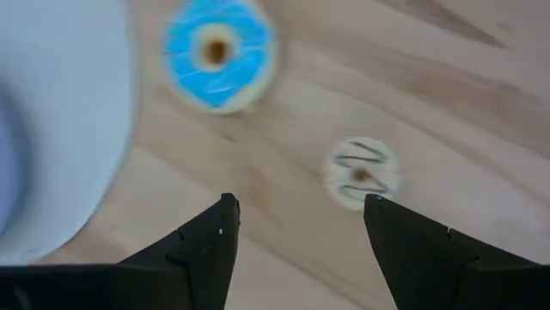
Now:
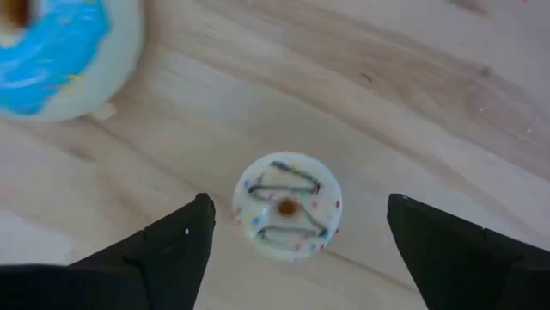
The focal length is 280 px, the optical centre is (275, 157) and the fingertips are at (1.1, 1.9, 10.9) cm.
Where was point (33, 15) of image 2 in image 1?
[226, 58]
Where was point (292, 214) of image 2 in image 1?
[363, 178]
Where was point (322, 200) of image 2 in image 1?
[386, 167]
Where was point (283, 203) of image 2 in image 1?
[357, 171]
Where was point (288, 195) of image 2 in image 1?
[360, 166]
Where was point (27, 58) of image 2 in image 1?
[223, 77]
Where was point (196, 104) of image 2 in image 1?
[304, 107]
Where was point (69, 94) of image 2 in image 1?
[238, 97]
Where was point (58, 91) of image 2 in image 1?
[233, 95]
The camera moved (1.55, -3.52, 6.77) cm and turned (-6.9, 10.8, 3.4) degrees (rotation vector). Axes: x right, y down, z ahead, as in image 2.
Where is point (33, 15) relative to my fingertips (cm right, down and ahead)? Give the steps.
In image 1: (226, 58)
Lens distortion: small
Corrected for the turn = (226, 58) rotated by (6.9, -10.8, -3.4) degrees = (157, 16)
Disparity in x = 157 - 33 = 124 px
Pixels from centre = 157 - 275 = -118 px
Depth = (focal length · move right - pixels from centre · move ahead) / disparity = (280 · 1.55 - (-118) · 6.77) / 124 = (434 - (-798.86)) / 124 = 1232.86 / 124 = 9.9 cm
Right of the camera = (x - centre x) · depth / focal length = (33 - 275) · 9.9 / 280 = -8.6 cm
Down from the camera = (y - centre y) · depth / focal length = (15 - 157) · 9.9 / 280 = -5.0 cm
From the fingertips = (right, down, depth) - fingertips = (-8.6, -5.0, 9.9) - (1.1, 1.9, 10.9) = (-9.7, -6.9, -1.0) cm
If I closed now, would that point be between the fingertips? no
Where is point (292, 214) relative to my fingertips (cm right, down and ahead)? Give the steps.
In image 1: (363, 178)
Lens distortion: small
Corrected for the turn = (363, 178) rotated by (6.9, -10.8, -3.4) degrees = (308, 140)
Disparity in y = 140 - 214 = -74 px
Pixels from centre = 140 - 157 = -17 px
Depth = (focal length · move down - pixels from centre · move ahead) / disparity = (280 · (-3.52) - (-17) · 6.77) / (-74) = (-985.6 - (-115.09)) / (-74) = -870.51 / (-74) = 11.8 cm
Right of the camera = (x - centre x) · depth / focal length = (292 - 275) · 11.8 / 280 = 0.7 cm
Down from the camera = (y - centre y) · depth / focal length = (214 - 157) · 11.8 / 280 = 2.4 cm
From the fingertips = (right, down, depth) - fingertips = (0.7, 2.4, 11.8) - (1.1, 1.9, 10.9) = (-0.4, 0.5, 0.9) cm
If I closed now, would that point be between the fingertips? maybe
